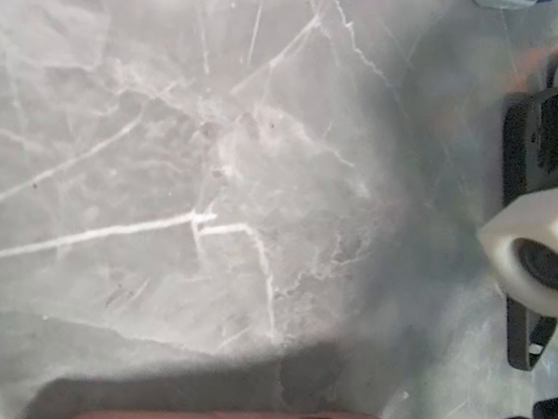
How far apart, point to point, are the surface at 152,261 and the surface at 157,135 in centimeters?
2.7 cm
So how far away from us is the surface at 539,19 in this picture in centimeters?
38.4 cm
Give me the depth of the surface at 18,306. In centimeters, please.
8.9 cm
What's the camera depth reading for the surface at 327,112 in centimeters?
18.1 cm
How far back from the lens is the surface at 152,261 in centimeters?
11.8 cm
Tell me which of the surface at 309,45 and the surface at 157,135 sits nearer to the lens.
The surface at 157,135
